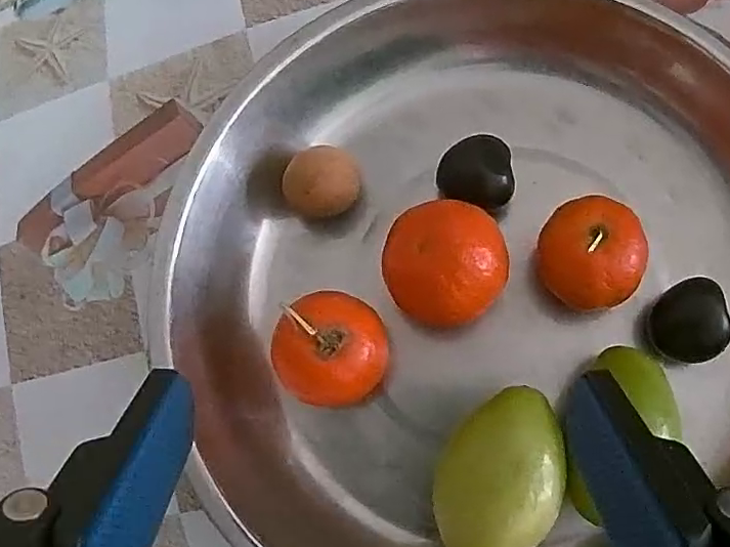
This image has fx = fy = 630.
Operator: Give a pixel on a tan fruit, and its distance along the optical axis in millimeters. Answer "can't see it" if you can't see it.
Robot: (318, 182), 215 mm
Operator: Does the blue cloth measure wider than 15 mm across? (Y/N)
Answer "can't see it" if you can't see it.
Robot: can't see it
